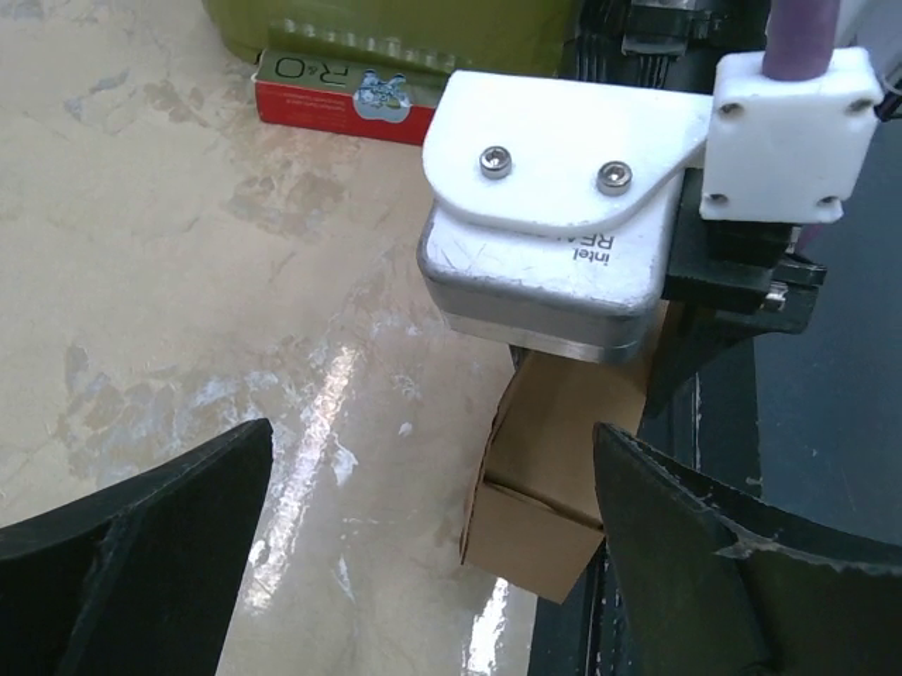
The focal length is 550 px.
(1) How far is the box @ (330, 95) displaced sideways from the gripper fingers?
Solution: It's 9.9 cm left.
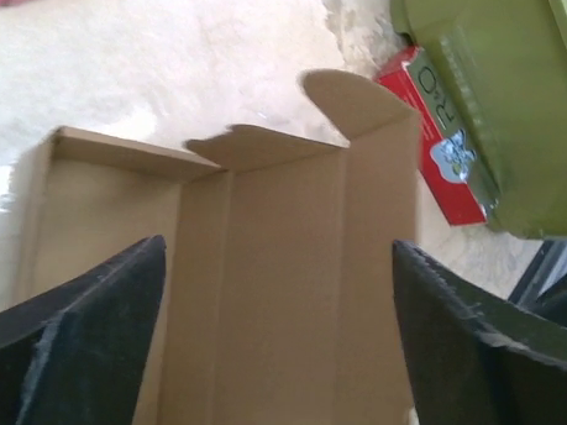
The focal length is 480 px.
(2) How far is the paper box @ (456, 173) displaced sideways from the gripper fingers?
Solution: It's 16.2 cm right.
